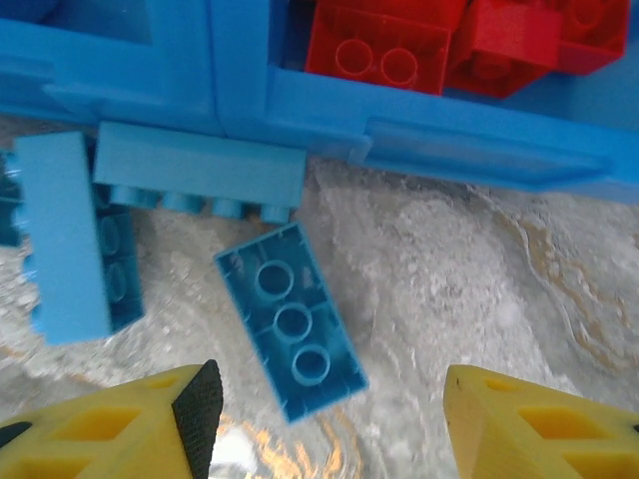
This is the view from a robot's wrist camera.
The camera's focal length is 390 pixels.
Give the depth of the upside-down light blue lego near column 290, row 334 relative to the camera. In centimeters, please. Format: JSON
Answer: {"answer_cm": 13.4}
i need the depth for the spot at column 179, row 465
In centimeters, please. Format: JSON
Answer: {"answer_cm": 7.1}
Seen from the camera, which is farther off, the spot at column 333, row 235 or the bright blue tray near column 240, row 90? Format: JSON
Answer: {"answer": "spot at column 333, row 235"}
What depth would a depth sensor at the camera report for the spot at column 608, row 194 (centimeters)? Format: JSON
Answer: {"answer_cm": 13.3}
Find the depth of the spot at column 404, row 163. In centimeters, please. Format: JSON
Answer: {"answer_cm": 13.4}
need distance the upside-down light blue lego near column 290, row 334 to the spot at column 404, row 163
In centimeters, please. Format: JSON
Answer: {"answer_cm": 7.1}
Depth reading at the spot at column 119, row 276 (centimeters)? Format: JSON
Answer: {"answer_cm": 13.4}
